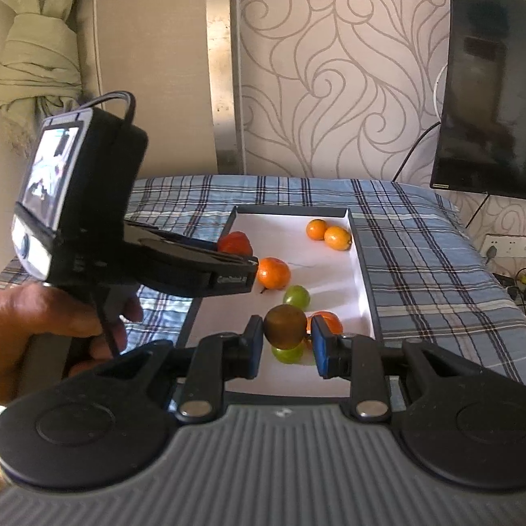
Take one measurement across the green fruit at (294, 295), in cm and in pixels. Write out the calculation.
Physical size: about 2.7 cm
Edge pixels: (285, 292), (310, 301)
Size in pixels = sqrt((310 - 285)^2 + (301 - 292)^2) = 27 px
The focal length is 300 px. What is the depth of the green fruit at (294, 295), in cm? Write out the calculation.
Depth = focal length * physical size / size in pixels = 300 * 2.7 / 27 = 30.0 cm
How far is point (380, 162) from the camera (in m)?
0.702
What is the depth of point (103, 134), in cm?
9.7
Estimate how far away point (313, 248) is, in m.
0.419
